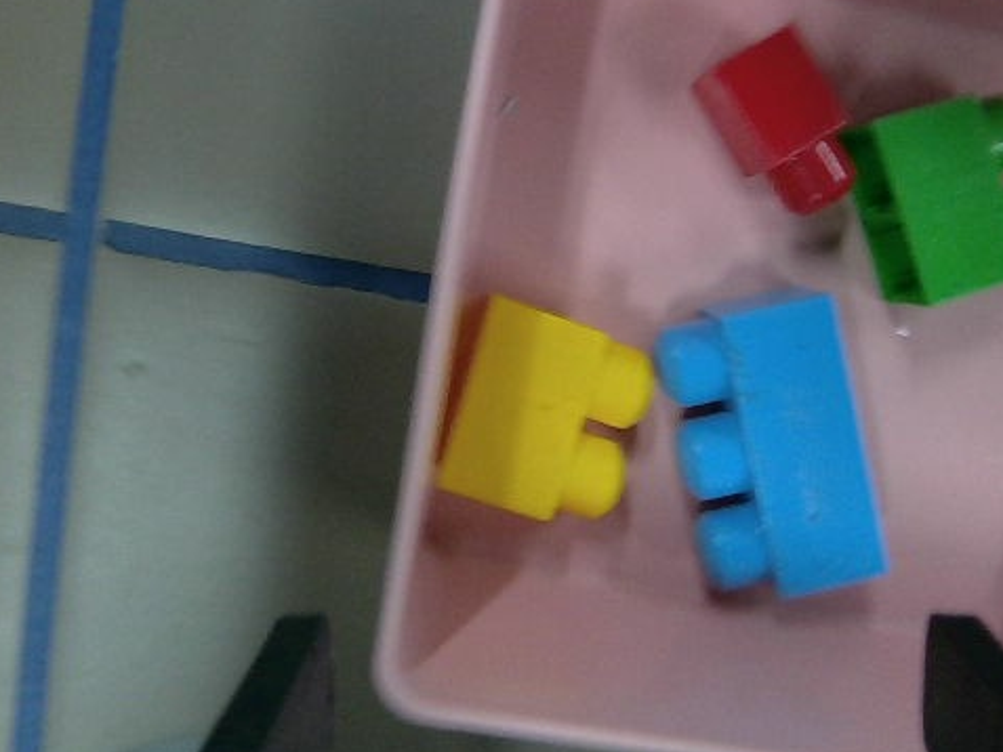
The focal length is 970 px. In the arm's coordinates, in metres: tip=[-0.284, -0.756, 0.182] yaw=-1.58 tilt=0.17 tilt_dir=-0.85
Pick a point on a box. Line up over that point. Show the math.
Box: pixel (512, 150)
Going straight down, the gripper lands at: (544, 460)
Gap right in the image ≈ -0.007 m
Gap up in the image ≈ 0.102 m
Image right, in the arm's axes = (cos(yaw), sin(yaw)) = (cos(-1.58), sin(-1.58)) = (-0.009, -1.000)
Image up, in the arm's axes = (-sin(yaw), cos(yaw)) = (1.000, -0.009)
Move = gap right × image right + gap up × image up = -0.007 × (-0.009, -1.000) + 0.102 × (1.000, -0.009) = (0.102, 0.006) m
Goal = tip + move = (-0.284, -0.756) + (0.102, 0.006) = (-0.182, -0.750) m
Length of the move = √(0.102² + 0.006²) = 0.102 m
Lined up to begin with (within 0.02 m)? 0.102 ≥ 0.02, so no
